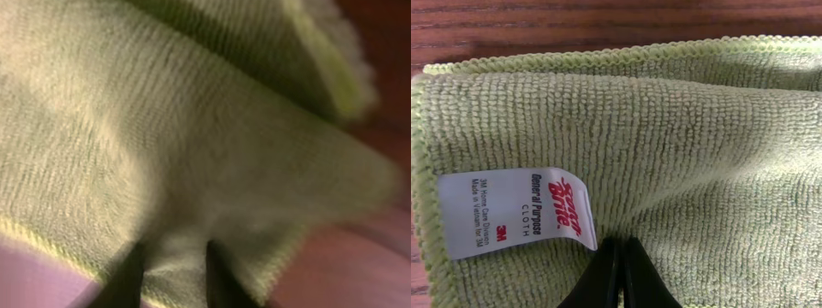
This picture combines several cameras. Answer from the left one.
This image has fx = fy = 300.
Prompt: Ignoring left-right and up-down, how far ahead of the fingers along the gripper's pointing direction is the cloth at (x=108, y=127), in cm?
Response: 1.8cm

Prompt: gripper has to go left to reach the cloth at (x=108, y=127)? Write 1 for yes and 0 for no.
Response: 1

